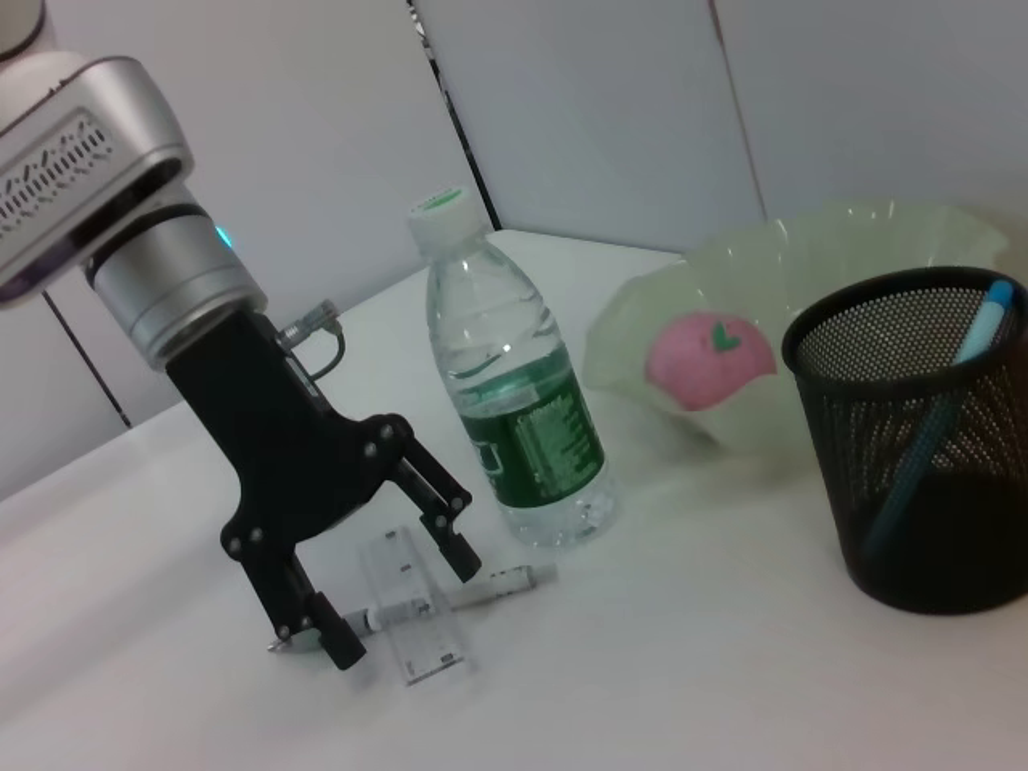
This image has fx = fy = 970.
Measured across, the bottle comes to 58 mm.
Based on the photo, the length of the bottle is estimated at 181 mm.
